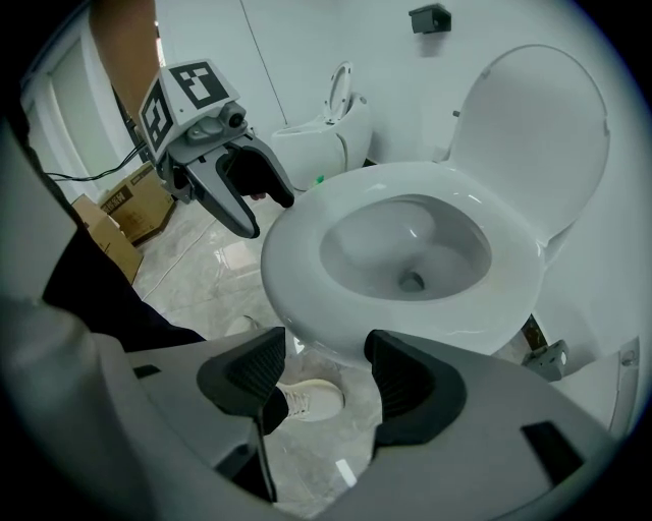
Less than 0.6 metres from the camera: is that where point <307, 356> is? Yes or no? Yes
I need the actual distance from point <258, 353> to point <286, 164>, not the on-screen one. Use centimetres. Roughly 101.6 centimetres in a straight line.
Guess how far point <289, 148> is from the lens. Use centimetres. Around 75.4 centimetres.
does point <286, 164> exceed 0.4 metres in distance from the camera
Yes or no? Yes
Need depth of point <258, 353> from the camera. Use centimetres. It's roughly 6.6 centimetres from the lens.
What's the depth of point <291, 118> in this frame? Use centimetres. 116.3 centimetres, roughly.
